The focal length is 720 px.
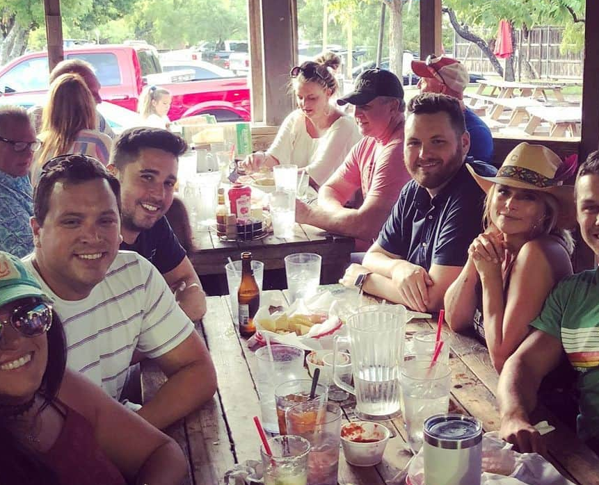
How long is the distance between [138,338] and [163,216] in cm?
79

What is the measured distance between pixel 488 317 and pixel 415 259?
2.59 ft

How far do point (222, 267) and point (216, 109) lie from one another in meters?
5.97

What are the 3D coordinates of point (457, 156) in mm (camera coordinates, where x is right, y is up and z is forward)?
(633, 345, 2902)

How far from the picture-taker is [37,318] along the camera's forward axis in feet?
4.44

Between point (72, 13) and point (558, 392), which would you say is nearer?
point (558, 392)

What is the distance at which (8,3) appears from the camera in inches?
345

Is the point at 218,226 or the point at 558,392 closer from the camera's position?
the point at 558,392

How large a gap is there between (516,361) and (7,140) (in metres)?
2.42

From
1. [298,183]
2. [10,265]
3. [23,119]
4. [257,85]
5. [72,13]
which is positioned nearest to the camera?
[10,265]

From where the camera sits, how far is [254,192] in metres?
4.20

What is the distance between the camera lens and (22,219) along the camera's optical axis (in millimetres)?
3325

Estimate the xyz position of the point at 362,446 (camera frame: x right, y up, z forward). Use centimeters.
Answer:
(14, -44, 158)

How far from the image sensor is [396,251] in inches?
121

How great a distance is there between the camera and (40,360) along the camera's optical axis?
1.41 metres

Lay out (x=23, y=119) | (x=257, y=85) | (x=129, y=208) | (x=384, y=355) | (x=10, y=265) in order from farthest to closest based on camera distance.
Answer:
(x=257, y=85) > (x=23, y=119) > (x=129, y=208) > (x=384, y=355) > (x=10, y=265)

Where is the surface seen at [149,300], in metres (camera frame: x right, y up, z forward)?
(-0.42, -0.16, 2.01)

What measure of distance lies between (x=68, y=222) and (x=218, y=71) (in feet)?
26.9

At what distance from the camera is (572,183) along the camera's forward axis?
3605mm

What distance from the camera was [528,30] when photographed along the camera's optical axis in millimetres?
12041

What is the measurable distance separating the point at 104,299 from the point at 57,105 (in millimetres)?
2506

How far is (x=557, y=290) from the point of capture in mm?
2075
